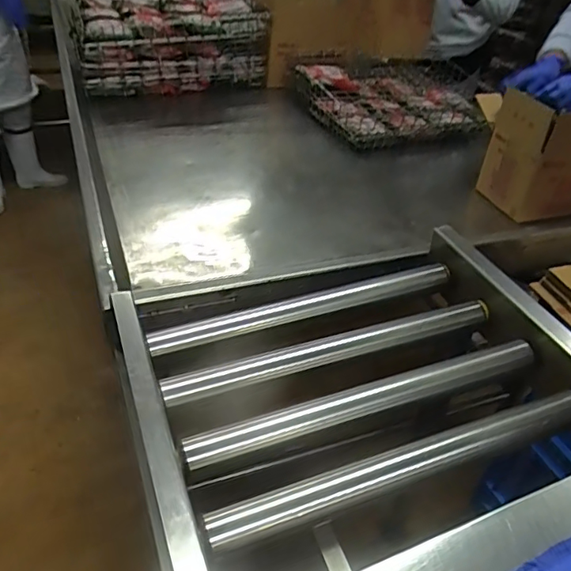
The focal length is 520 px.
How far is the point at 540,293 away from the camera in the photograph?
103.9 centimetres

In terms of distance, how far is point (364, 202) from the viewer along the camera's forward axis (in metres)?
1.10

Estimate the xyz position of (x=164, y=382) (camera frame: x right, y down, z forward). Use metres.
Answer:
(-0.153, 0.123, 0.662)

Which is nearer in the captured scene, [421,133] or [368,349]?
[368,349]

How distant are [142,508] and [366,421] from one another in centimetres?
106.0

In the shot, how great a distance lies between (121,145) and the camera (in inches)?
52.19

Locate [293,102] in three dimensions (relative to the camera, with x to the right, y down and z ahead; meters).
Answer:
(0.025, -0.505, 1.503)

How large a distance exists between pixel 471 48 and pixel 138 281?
1.57m

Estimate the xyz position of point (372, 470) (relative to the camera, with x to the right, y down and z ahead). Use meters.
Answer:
(0.096, 0.204, 0.561)

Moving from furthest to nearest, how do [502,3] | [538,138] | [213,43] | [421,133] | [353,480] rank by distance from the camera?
[502,3] > [213,43] > [421,133] > [538,138] > [353,480]

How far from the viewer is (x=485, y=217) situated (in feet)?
3.75

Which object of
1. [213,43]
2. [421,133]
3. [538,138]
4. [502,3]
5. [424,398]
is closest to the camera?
[424,398]

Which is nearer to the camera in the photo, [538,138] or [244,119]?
[538,138]

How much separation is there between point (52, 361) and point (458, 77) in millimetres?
1648

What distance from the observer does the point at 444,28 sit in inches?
70.35

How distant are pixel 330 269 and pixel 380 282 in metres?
0.10

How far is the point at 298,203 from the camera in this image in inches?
44.58

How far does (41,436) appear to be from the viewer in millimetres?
1666

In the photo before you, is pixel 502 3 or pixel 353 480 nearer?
pixel 353 480

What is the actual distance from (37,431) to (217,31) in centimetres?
131.0

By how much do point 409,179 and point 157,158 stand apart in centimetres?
65.2

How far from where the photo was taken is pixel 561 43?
1.12 metres

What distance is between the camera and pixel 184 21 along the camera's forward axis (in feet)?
4.65
